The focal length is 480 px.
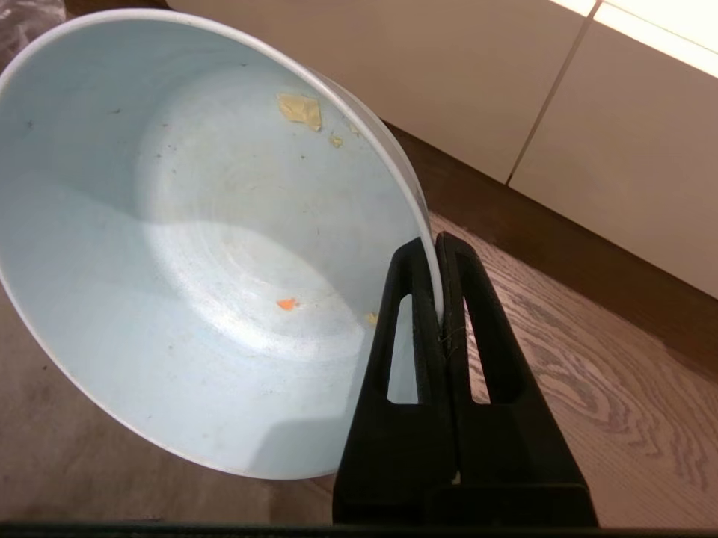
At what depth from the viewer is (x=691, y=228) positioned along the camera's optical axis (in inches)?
18.54

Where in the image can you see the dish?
(199, 246)

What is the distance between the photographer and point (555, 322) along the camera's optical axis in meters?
0.68

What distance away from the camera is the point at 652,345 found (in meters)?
0.66

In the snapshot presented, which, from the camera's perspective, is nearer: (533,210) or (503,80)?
(503,80)

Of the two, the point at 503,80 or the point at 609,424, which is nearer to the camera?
the point at 503,80

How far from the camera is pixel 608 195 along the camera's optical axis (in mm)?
508

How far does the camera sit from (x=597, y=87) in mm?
388

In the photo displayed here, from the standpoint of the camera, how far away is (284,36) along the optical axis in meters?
0.63

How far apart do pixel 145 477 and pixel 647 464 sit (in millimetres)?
684

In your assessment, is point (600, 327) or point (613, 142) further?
point (600, 327)

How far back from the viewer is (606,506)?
23.98 inches

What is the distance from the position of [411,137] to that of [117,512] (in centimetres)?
68.2

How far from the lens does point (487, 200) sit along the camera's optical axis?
2.435 ft

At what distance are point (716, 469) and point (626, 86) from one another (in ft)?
1.83

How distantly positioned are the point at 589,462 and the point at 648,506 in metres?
0.09

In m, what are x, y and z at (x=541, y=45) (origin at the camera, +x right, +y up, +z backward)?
(0.152, 0.185, -0.387)

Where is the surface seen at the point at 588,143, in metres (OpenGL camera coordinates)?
(0.225, 0.123, -0.455)
